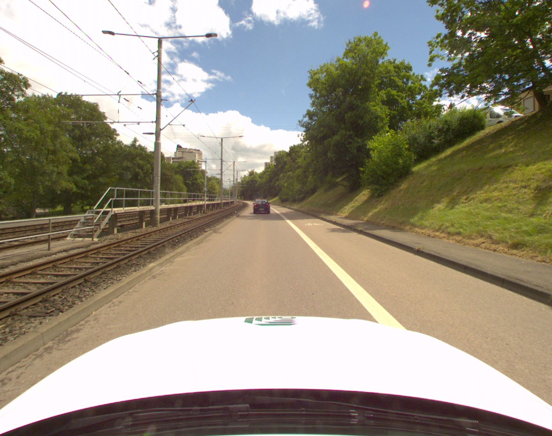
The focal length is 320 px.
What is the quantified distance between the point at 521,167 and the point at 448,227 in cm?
340

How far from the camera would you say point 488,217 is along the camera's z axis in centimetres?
954

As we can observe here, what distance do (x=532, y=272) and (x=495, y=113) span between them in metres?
27.8

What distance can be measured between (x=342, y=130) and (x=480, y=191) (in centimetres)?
1746

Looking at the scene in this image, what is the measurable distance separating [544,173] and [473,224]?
8.33 ft

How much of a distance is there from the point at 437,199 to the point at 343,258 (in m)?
7.87

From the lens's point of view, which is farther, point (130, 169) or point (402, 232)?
point (130, 169)

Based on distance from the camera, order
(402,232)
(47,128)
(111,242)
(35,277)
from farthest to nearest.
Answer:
(47,128), (402,232), (111,242), (35,277)

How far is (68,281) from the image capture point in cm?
562

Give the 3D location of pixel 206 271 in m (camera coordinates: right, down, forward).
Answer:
(-1.50, 1.12, 6.85)

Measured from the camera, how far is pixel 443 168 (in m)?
17.5

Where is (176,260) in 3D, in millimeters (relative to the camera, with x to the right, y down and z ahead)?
(-2500, 1036, 8001)

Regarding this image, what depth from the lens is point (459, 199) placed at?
12.2 m

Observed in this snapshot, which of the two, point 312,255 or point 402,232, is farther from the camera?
point 402,232

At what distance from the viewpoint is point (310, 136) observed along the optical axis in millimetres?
29428

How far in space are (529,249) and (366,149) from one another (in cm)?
2148

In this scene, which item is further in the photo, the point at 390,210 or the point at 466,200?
the point at 390,210

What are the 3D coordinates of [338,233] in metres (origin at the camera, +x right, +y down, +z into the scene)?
(2.68, 0.61, 13.73)

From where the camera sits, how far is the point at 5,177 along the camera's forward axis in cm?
2059

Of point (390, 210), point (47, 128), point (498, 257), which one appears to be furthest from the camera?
point (47, 128)

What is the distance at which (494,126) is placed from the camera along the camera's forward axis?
78.3 ft

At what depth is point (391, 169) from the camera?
20.4 meters

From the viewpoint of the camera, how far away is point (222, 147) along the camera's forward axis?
155 ft
